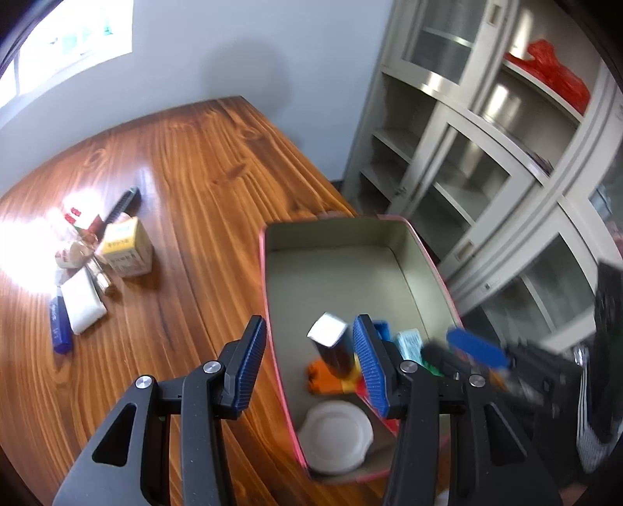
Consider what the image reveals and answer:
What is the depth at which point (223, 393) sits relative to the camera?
67mm

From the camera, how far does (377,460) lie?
0.491 ft

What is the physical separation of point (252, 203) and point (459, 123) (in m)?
0.76

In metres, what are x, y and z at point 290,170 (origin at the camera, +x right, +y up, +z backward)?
(-0.030, 0.153, -0.386)

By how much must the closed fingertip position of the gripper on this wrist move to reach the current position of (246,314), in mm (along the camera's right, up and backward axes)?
(-63, -20, -105)

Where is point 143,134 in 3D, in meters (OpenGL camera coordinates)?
(-0.398, 0.303, -0.417)

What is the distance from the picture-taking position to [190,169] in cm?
35.4

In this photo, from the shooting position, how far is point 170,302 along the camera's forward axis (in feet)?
0.74

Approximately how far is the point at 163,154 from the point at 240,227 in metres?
0.27

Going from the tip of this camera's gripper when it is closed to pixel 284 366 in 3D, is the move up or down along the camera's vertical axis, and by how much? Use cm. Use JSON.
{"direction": "down", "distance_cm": 6.5}

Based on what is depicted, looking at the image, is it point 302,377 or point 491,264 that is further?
point 491,264

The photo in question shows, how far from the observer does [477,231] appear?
27.56 inches

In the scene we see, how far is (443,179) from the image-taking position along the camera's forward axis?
0.88 meters

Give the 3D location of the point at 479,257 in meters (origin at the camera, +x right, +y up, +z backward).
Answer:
(0.637, 0.011, -0.726)

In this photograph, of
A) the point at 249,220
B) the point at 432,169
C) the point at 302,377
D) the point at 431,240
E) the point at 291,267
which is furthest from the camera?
the point at 431,240

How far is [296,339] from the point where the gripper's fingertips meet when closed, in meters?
0.11

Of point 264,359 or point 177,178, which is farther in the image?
point 177,178

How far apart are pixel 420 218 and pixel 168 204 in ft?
3.43

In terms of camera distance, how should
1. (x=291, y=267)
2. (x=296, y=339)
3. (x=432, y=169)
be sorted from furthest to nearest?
(x=432, y=169), (x=291, y=267), (x=296, y=339)

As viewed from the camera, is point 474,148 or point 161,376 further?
point 474,148

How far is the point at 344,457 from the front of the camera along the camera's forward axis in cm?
14.7

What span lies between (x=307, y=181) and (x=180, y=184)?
0.21 metres

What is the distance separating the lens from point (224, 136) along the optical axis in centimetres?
43.1

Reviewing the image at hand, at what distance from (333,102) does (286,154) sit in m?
0.67

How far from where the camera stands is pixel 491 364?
123mm

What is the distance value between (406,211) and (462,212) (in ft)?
0.90

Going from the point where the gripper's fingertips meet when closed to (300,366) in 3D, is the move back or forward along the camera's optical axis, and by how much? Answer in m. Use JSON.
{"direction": "forward", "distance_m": 0.081}
